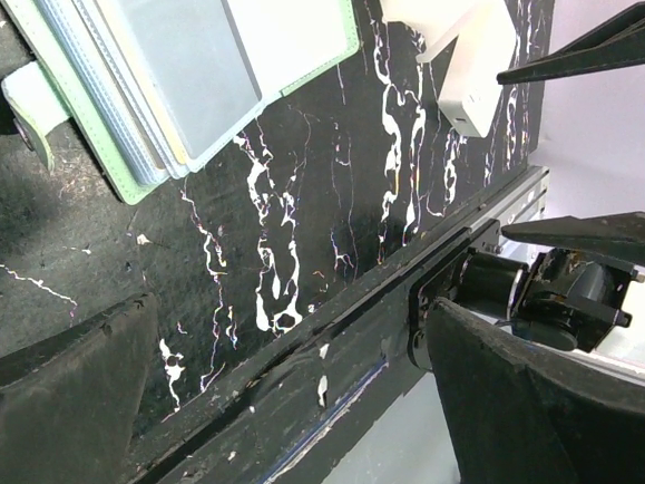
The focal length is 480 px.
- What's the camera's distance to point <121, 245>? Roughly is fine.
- roughly 0.20 metres
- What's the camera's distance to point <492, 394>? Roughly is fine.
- roughly 0.10 metres
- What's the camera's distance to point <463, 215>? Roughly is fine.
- roughly 0.51 metres
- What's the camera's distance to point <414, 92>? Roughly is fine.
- roughly 0.37 metres
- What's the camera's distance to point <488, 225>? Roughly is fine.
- roughly 0.56 metres
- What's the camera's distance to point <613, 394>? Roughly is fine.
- roughly 0.08 metres
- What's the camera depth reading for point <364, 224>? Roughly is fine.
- roughly 0.36 metres
